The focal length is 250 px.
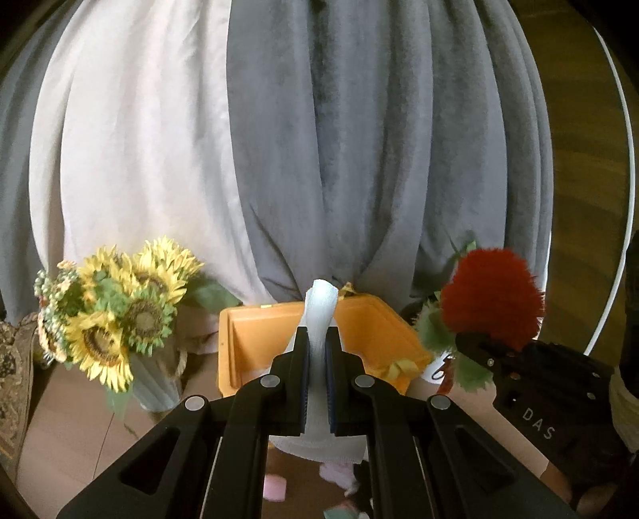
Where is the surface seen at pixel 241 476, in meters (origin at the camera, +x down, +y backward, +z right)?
(0.043, -0.036, -0.016)

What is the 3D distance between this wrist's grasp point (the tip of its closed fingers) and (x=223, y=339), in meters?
0.228

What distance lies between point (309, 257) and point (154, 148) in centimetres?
32.7

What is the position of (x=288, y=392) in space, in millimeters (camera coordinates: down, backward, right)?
(40, -73, -9)

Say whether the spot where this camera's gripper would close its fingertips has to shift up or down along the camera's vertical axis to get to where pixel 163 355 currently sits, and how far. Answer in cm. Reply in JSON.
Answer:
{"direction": "down", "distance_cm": 8.1}

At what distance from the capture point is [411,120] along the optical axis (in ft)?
1.035

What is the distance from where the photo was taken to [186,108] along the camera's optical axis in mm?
265

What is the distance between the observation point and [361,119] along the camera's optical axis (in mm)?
352

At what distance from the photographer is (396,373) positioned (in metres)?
0.278

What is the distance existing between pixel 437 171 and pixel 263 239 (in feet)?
1.230

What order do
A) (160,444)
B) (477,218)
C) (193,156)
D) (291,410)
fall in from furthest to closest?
(477,218), (193,156), (291,410), (160,444)

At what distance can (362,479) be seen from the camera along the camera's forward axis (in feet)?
0.680

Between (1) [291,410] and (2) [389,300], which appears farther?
(2) [389,300]

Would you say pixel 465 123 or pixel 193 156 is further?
pixel 465 123

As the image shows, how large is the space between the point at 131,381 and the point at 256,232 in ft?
1.137

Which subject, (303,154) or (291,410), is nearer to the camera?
(291,410)

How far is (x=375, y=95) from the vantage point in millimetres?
360

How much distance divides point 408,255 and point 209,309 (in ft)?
1.160

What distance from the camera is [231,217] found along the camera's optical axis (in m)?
0.420

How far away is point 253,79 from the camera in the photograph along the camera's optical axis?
29.9cm

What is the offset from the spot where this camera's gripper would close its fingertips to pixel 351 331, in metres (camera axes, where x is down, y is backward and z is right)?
(0.083, -0.337, 0.068)

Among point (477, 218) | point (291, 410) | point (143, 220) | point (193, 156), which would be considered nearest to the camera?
point (291, 410)

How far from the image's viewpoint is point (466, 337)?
0.454 feet

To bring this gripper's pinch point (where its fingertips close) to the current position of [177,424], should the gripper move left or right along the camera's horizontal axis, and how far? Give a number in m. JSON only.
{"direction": "left", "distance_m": 0.036}

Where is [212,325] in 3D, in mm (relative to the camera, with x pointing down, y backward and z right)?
(111, -458, -212)

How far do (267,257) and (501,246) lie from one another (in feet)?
1.615

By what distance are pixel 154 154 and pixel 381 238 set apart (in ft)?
1.381
